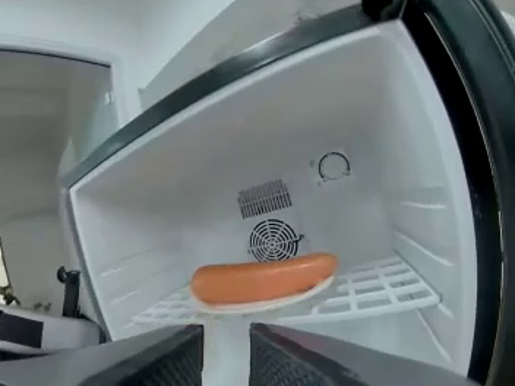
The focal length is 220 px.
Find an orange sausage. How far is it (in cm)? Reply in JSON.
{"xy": [261, 278], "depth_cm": 22.2}
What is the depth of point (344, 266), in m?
0.311
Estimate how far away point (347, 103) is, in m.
0.185
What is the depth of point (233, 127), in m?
0.206
